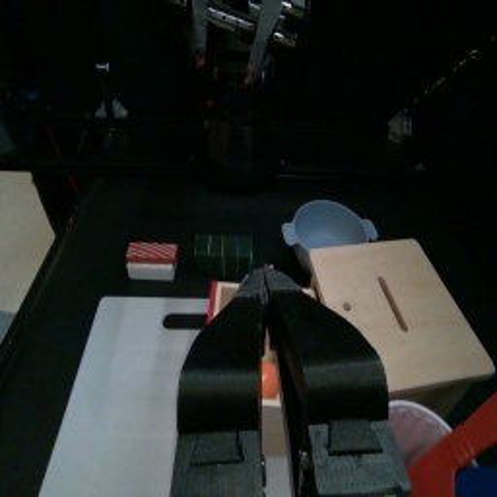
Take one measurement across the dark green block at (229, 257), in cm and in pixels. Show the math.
Actual size: about 8.8 cm
Endpoints: (194, 256), (251, 258)
Size in pixels = sqrt((251 - 194)^2 + (258 - 256)^2) = 57 px
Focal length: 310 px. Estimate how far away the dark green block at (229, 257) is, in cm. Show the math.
Distance from the camera = focal length * actual size / size in pixels = 310 * 8.8 / 57 = 47.9 cm
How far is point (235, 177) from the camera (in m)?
0.635
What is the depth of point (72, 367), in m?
0.389
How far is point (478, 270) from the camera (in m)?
0.536
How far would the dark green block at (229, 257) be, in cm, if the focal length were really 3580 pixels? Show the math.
Distance from the camera = focal length * actual size / size in pixels = 3580 * 8.8 / 57 = 552.7 cm
